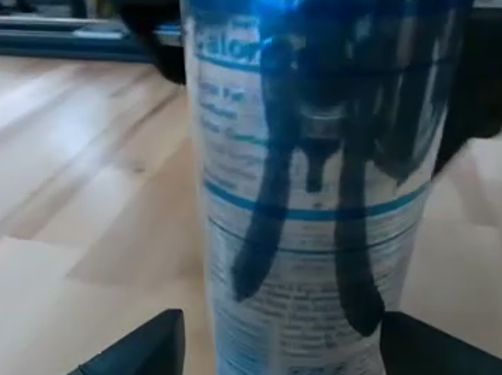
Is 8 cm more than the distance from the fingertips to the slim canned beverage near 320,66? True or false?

True.

